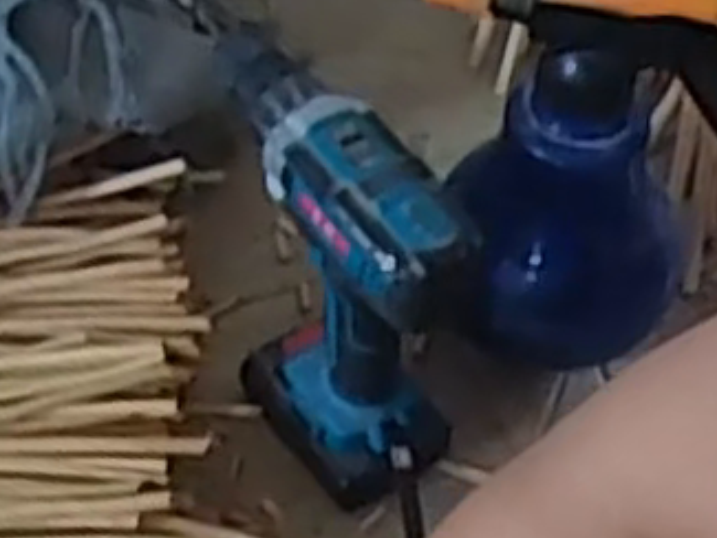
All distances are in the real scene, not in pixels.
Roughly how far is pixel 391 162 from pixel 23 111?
211 mm

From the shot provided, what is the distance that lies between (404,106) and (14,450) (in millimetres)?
389

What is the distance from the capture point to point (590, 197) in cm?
78.4

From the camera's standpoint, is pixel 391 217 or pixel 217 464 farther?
pixel 217 464

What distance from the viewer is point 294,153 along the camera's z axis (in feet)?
2.352

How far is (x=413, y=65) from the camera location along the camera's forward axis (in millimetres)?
1055

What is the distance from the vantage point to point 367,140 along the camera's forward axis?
2.346 feet

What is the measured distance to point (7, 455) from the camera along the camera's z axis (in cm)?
75.8

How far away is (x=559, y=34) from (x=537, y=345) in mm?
180

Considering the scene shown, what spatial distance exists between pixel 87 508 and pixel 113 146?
22.4cm

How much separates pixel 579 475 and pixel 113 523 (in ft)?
1.313

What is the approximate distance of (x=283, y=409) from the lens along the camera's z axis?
2.718 feet

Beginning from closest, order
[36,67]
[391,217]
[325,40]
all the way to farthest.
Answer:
[391,217] < [36,67] < [325,40]

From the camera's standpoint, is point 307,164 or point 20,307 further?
point 20,307

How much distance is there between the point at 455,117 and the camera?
40.52 inches

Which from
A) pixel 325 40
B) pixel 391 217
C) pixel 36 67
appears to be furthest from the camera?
pixel 325 40

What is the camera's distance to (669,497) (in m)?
0.358

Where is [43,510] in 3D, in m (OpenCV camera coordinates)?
(-0.153, 0.117, 0.733)

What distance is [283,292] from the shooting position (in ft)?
2.985

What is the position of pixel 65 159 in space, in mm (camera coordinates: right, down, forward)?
(-162, -60, 835)

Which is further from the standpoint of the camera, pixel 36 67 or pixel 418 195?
pixel 36 67

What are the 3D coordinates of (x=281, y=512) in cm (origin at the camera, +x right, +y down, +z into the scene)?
(-4.1, 13.0, 81.3)

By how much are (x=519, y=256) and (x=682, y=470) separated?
1.467ft
